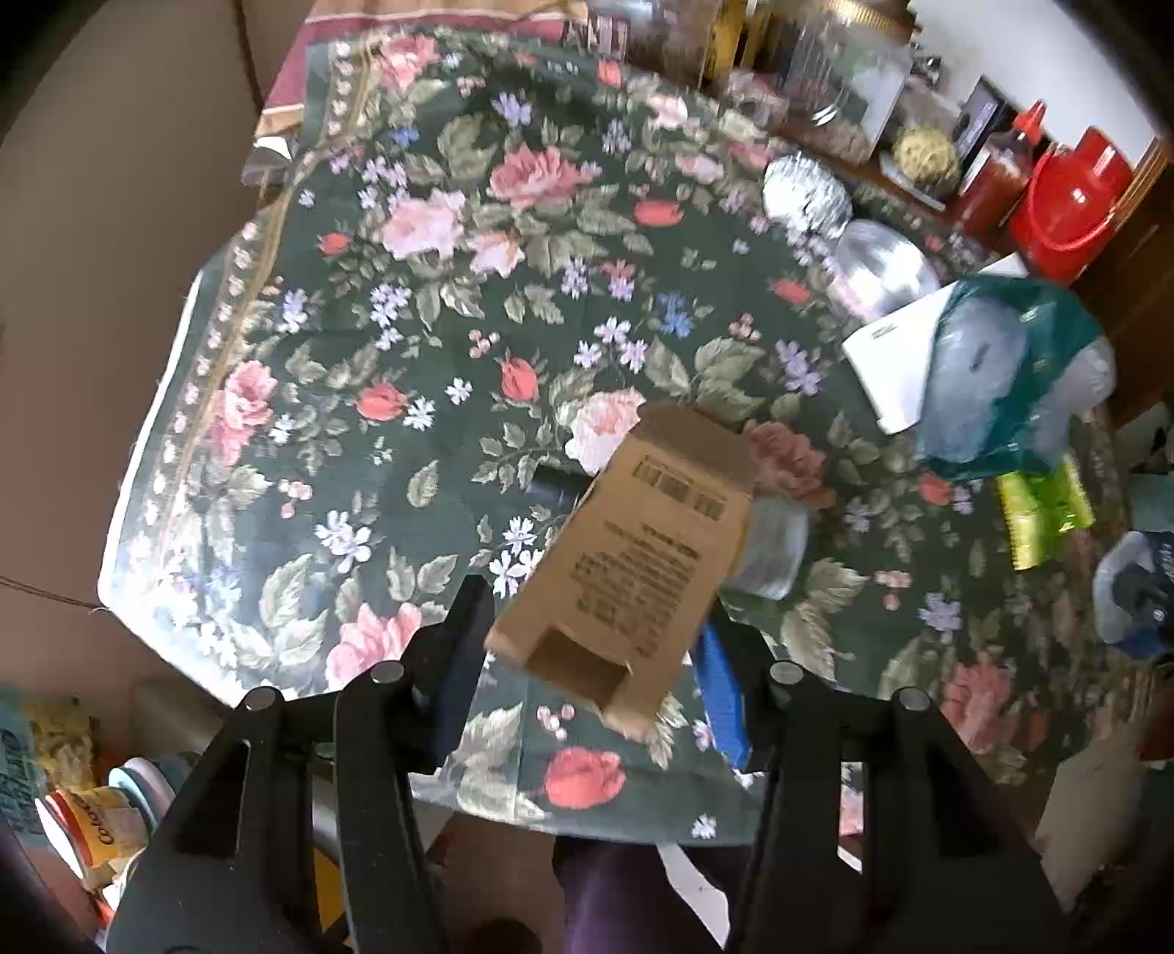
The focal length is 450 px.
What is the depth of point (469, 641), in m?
0.08
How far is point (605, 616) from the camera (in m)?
0.08
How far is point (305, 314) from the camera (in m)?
0.19
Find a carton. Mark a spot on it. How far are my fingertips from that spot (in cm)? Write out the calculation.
Where the fingertips would meet: at (587, 591), depth ≈ 13.1 cm
Carton: at (639, 564), depth ≈ 8.8 cm
Ahead = object depth - fingertip depth = 8.8 - 13.1 = -4.3 cm
Right of the fingertips ≈ 1.0 cm
Down from the fingertips ≈ -1.7 cm
Total distance = √(ahead² + right² + down²) = √((-4.3)² + 1.0² + (-1.7)²) = 4.7 cm
